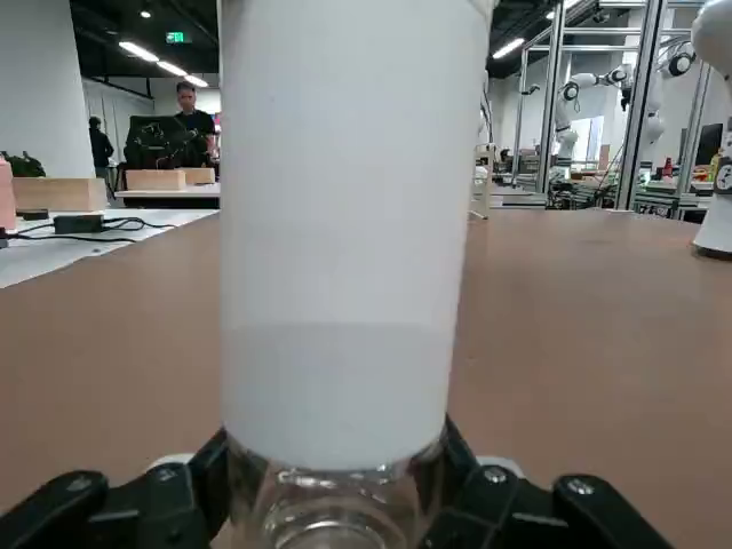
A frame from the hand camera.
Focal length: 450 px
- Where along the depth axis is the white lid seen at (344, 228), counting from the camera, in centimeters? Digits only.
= 8.3
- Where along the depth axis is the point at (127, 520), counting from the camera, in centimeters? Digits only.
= 9.3
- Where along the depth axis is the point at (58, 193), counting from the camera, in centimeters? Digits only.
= 123.5
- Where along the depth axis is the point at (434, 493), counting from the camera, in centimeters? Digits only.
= 11.5
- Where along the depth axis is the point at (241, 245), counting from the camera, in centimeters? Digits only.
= 9.3
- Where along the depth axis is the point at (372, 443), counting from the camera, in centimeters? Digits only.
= 9.5
